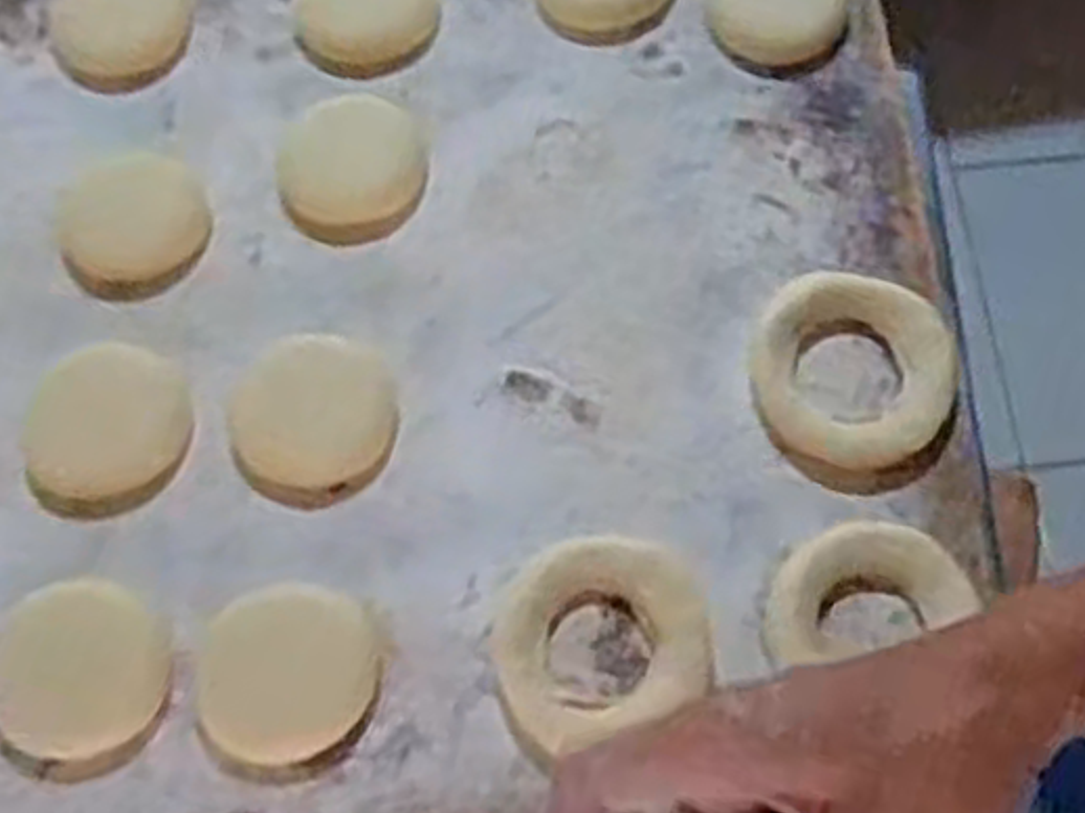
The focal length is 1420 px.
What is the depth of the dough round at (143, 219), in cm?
56.3
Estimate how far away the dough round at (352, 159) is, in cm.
57.6
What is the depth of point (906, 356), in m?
0.53
